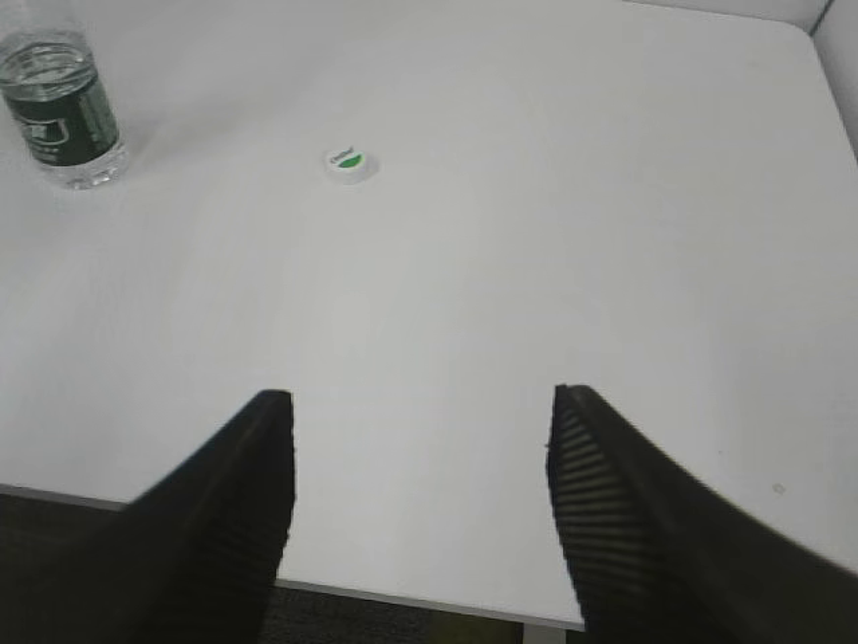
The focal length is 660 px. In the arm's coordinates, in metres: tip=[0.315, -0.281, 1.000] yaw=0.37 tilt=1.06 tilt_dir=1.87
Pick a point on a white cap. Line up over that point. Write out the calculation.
White cap: at (350, 167)
Going straight down, the gripper lands at: (364, 641)
Offset right in the picture ≈ -0.020 m
Offset up in the picture ≈ 0.303 m
Picture right, in the arm's axes = (cos(yaw), sin(yaw)) = (cos(0.37), sin(0.37)) = (0.932, 0.362)
Picture up, in the arm's axes = (-sin(yaw), cos(yaw)) = (-0.362, 0.932)
Move = offset right · picture right + offset up · picture up = -0.020 · (0.932, 0.362) + 0.303 · (-0.362, 0.932) = (-0.128, 0.275) m
New position = tip + move = (0.315, -0.281) + (-0.128, 0.275) = (0.187, -0.006) m
Length of the move = √((-0.128)² + 0.275²) = 0.303 m
Lined up before moving (within 0.02 m)? 0.303 ≥ 0.02, so no
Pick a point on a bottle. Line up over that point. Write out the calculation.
Bottle: at (51, 87)
Going straight down, the gripper lands at: (364, 641)
Offset right in the picture ≈ -0.200 m
Offset up in the picture ≈ 0.293 m
Picture right, in the arm's axes = (cos(yaw), sin(yaw)) = (cos(0.37), sin(0.37)) = (0.932, 0.362)
Picture up, in the arm's axes = (-sin(yaw), cos(yaw)) = (-0.362, 0.932)
Move = offset right · picture right + offset up · picture up = -0.200 · (0.932, 0.362) + 0.293 · (-0.362, 0.932) = (-0.292, 0.201) m
New position = tip + move = (0.315, -0.281) + (-0.292, 0.201) = (0.023, -0.080) m
Length of the move = √((-0.292)² + 0.201²) = 0.354 m
Lined up before moving (within 0.02 m)? 0.354 ≥ 0.02, so no
